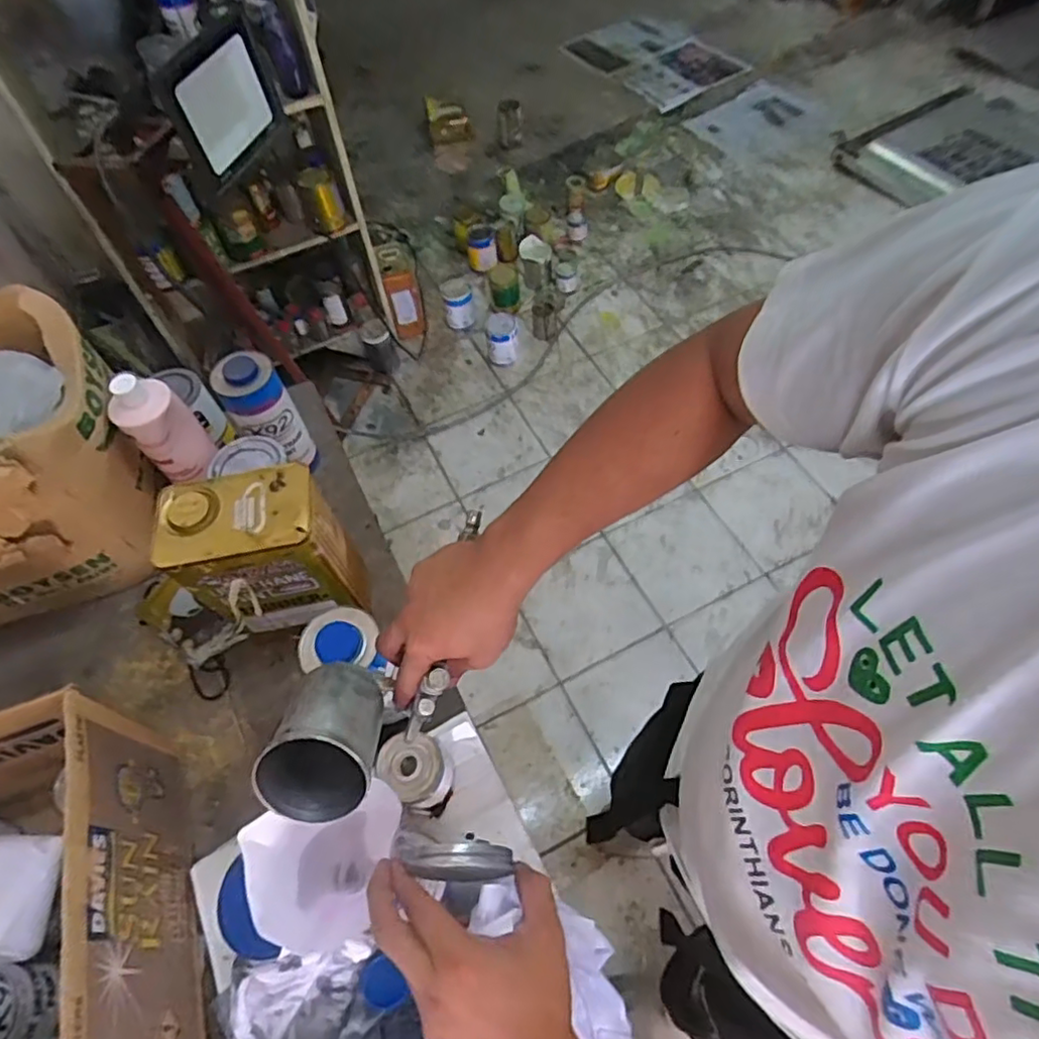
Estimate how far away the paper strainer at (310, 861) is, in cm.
49.4
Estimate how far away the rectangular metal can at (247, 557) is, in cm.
75.9
